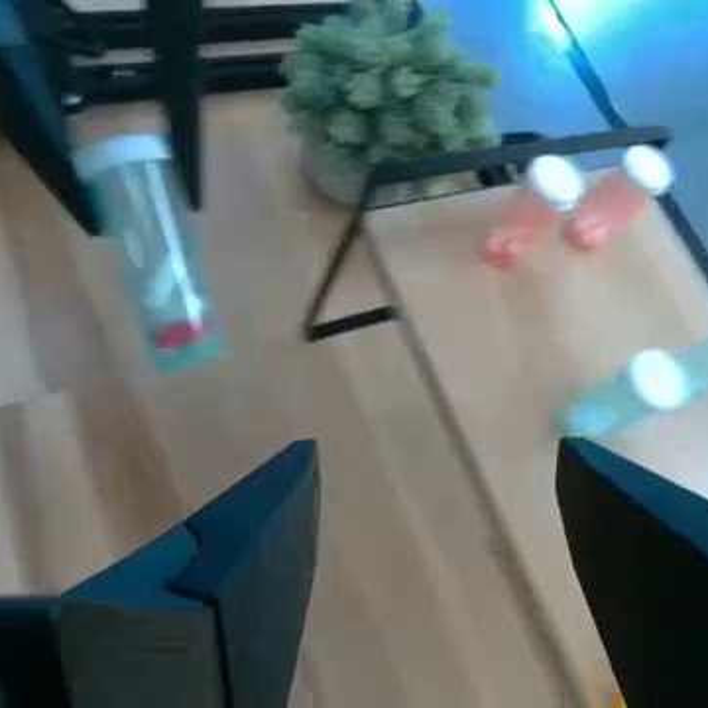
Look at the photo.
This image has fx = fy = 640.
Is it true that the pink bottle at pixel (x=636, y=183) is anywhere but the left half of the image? yes
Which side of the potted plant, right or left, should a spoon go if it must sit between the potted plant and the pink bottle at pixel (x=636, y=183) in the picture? right
